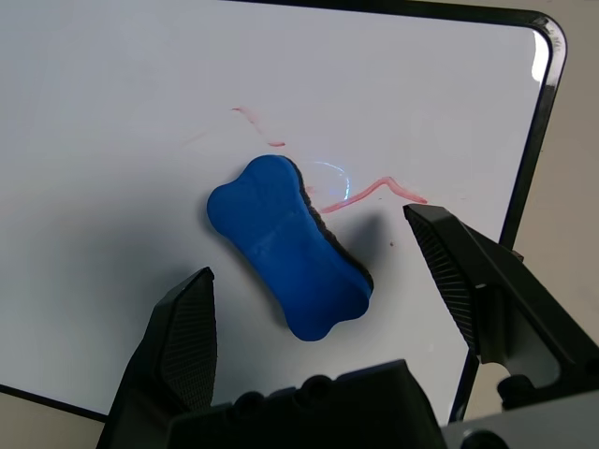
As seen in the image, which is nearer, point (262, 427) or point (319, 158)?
point (262, 427)

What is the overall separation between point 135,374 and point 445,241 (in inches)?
3.28

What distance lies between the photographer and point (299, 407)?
6.3cm

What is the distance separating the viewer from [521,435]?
55 mm

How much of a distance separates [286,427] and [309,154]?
0.126 m

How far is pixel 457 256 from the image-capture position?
92mm

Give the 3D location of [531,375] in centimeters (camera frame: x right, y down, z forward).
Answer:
(4.8, 3.1, 7.4)

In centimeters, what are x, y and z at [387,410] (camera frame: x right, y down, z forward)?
(1.5, 3.0, 5.9)

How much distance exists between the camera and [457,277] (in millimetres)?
91

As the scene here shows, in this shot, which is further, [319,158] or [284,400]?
[319,158]

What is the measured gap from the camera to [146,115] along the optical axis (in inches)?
7.11

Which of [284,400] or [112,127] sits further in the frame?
[112,127]

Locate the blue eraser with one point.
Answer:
(285, 247)

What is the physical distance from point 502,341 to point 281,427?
2.18 inches

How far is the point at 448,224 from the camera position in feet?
0.340

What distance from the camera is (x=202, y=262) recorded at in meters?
0.189

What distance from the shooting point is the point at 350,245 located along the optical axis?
17.2 centimetres

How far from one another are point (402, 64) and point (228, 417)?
148 millimetres
